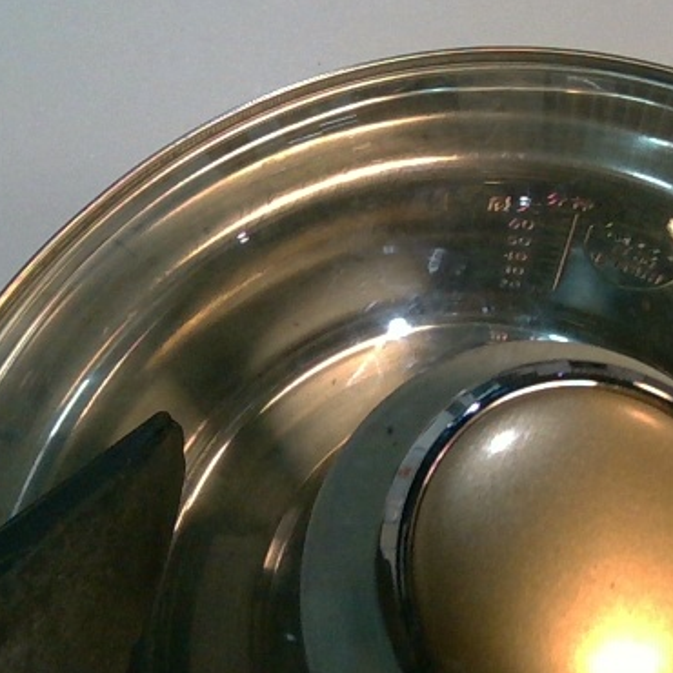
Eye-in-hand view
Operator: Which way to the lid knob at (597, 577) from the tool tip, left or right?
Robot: Right for the lid knob at (597, 577).
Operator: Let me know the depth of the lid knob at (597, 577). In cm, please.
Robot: Roughly 7.5 cm.
